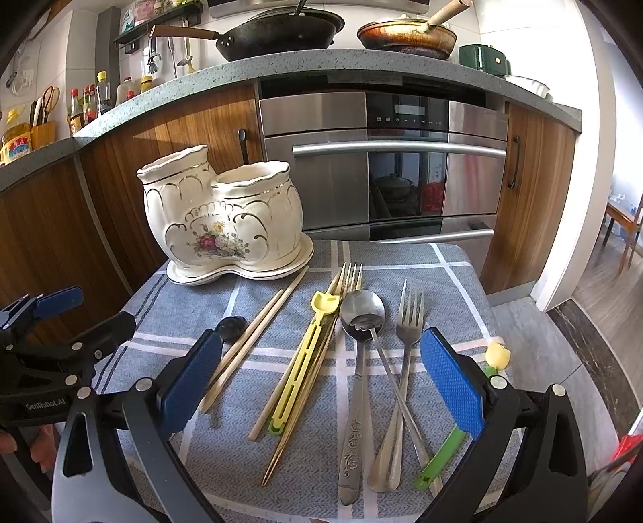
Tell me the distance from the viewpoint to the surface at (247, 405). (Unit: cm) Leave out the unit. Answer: 15.5
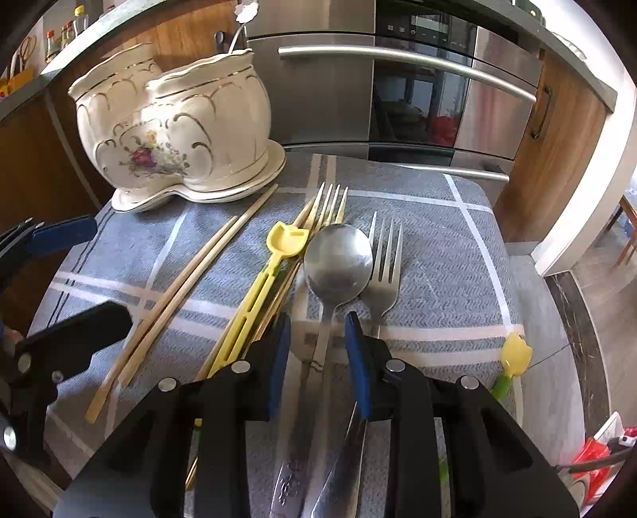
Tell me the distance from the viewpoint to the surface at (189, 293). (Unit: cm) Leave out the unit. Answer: 14.4
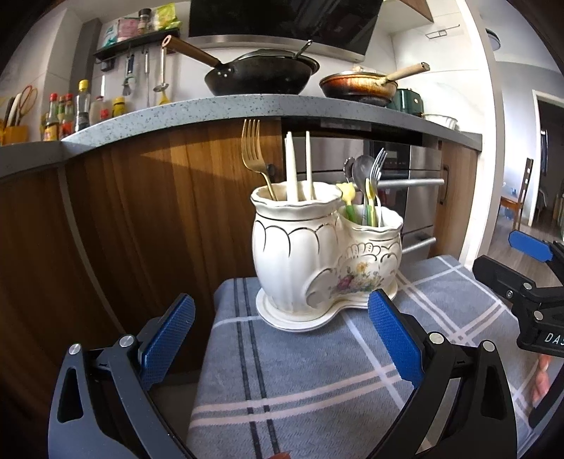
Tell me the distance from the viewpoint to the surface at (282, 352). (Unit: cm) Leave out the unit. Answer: 20.5
